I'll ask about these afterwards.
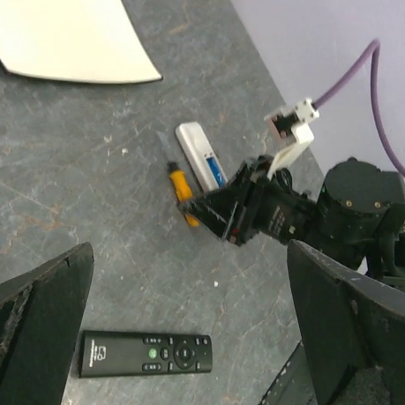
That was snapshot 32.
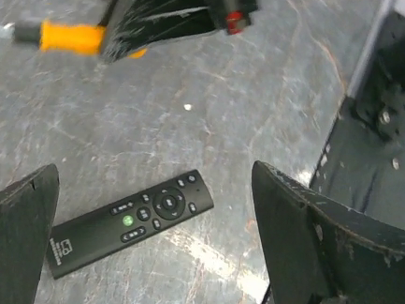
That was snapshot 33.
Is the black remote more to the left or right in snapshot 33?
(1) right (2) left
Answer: 2
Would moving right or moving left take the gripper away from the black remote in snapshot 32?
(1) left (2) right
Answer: 2
